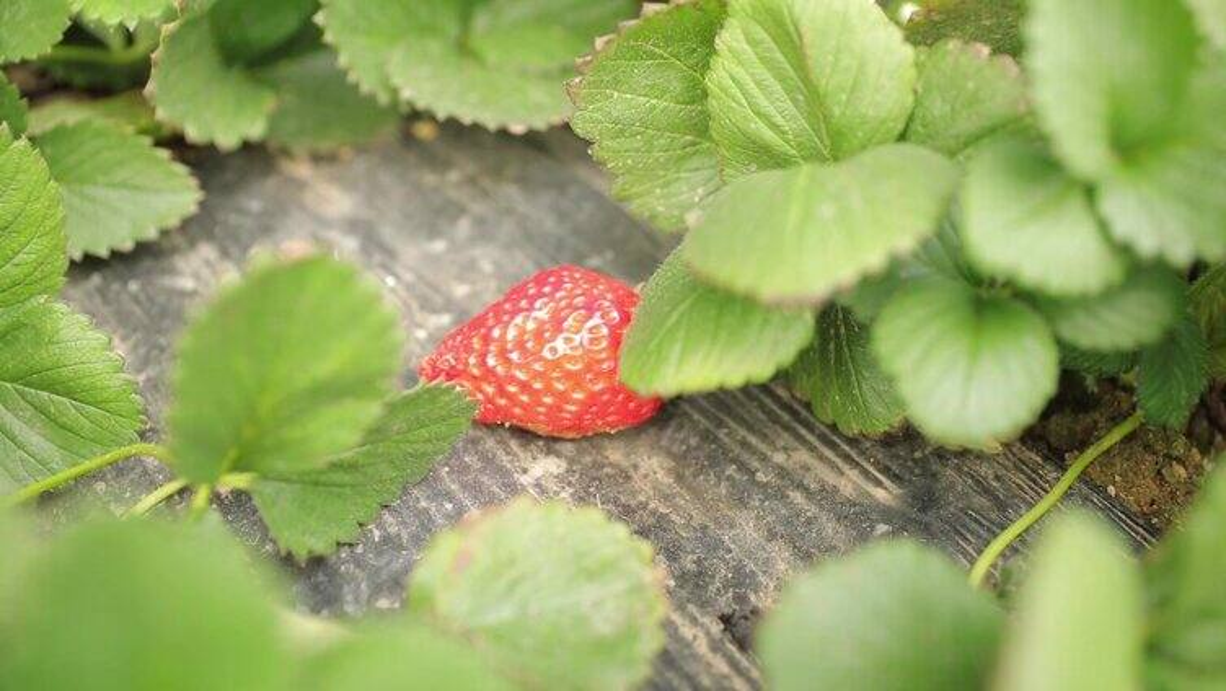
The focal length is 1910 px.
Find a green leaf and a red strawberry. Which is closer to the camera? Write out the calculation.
Green leaf: at (820, 222), depth ≈ 31.5 cm
Red strawberry: at (548, 357), depth ≈ 37.7 cm
Depths: 31.5 < 37.7
Answer: green leaf
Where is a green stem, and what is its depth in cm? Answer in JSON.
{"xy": [1050, 497], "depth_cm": 36.6}
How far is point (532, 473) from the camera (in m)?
0.383
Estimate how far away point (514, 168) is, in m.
0.470
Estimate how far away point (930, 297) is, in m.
0.325
